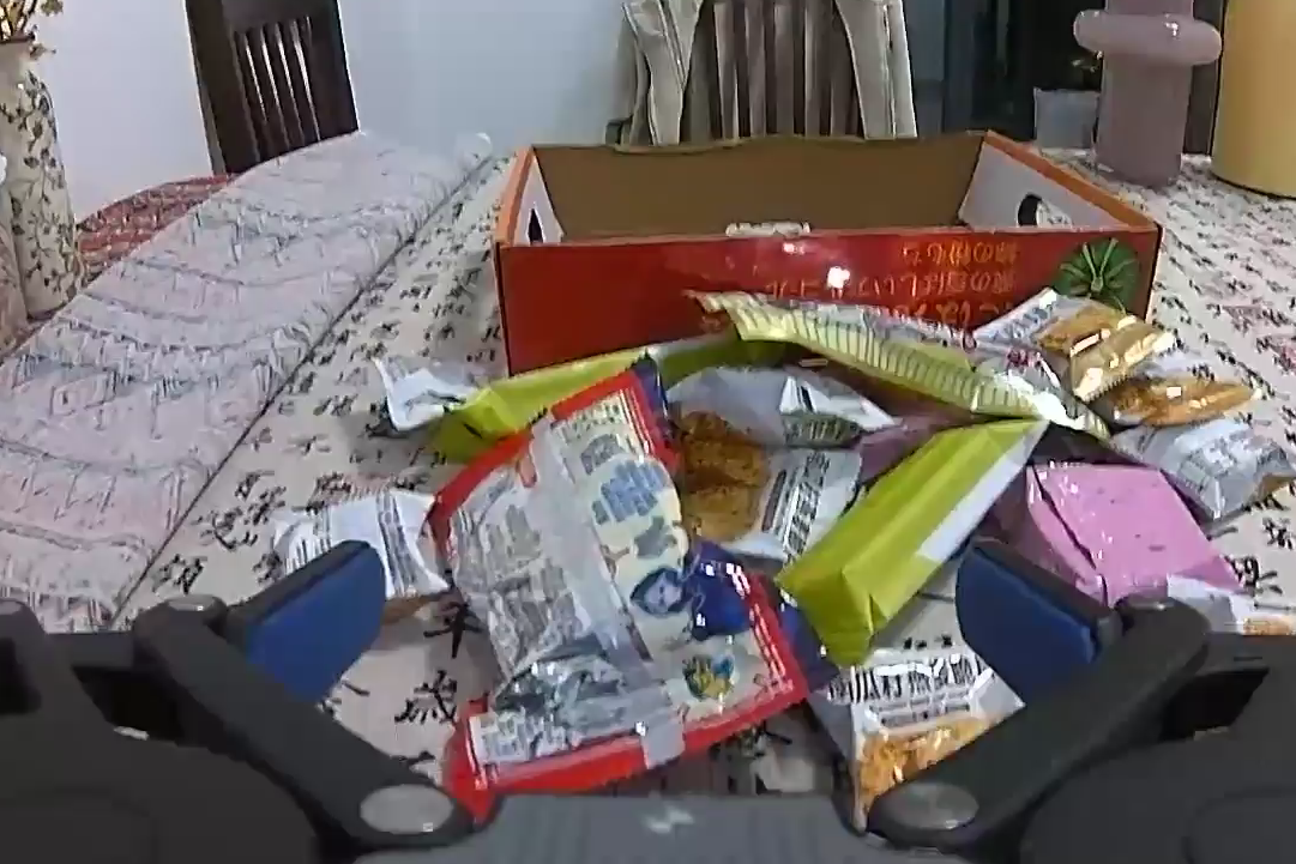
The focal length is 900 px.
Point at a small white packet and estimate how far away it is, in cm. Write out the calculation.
Pixel: (770, 405)
Edge pixels: (780, 446), (782, 370)
Span in the image = √((782 - 780)² + (446 - 370)²) = 76 px
True span ≈ 2.5 cm
Distance from the camera = focal length · true span / span in the image = 900 · 2.5 / 76 = 29.6 cm
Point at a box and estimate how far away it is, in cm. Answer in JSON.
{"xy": [942, 260], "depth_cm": 39.1}
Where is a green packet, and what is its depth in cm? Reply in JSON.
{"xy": [910, 525], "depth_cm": 24.9}
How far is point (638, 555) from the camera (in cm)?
22.7
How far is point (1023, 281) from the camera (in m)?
0.401
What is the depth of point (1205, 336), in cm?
44.4
